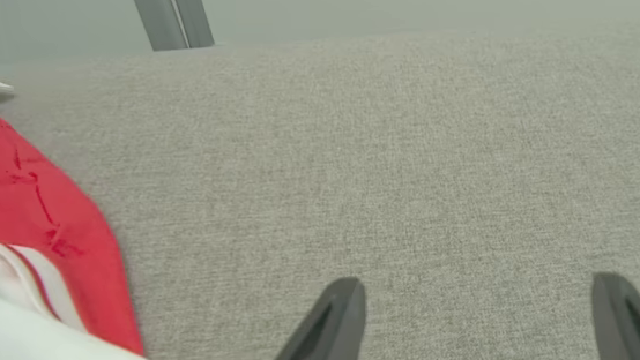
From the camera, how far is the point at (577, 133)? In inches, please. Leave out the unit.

10.5

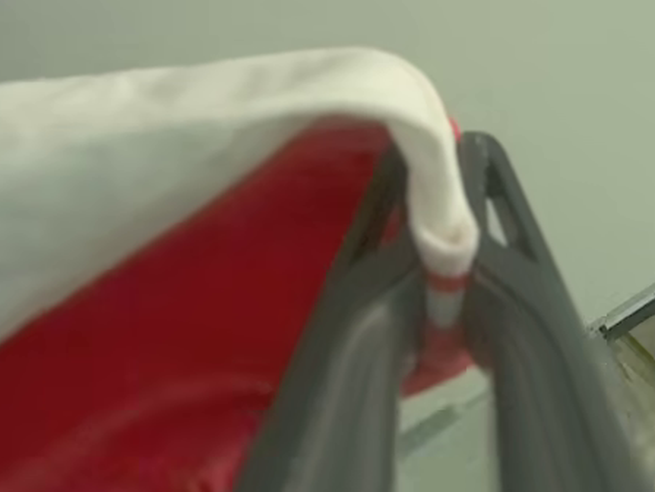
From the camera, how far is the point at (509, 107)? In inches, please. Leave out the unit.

32.6

